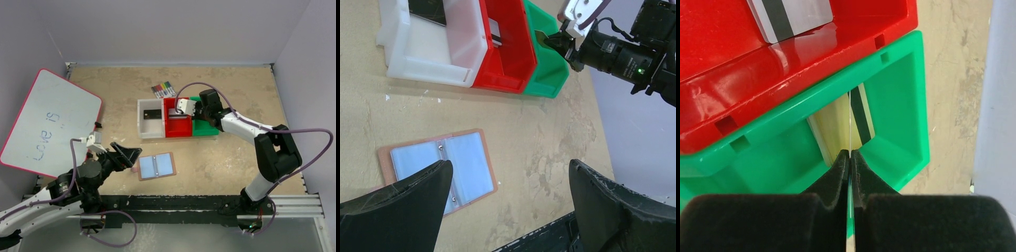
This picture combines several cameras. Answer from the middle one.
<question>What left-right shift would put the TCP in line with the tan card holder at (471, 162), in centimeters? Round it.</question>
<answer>left 7 cm</answer>
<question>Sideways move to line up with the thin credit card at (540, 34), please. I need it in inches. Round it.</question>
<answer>right 2 in</answer>
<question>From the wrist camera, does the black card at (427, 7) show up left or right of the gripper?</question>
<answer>left</answer>
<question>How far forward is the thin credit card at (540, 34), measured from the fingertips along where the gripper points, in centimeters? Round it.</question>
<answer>37 cm</answer>
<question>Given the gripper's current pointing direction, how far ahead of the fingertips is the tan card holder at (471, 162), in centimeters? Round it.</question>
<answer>11 cm</answer>
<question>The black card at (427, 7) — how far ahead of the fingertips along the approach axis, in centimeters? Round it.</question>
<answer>29 cm</answer>
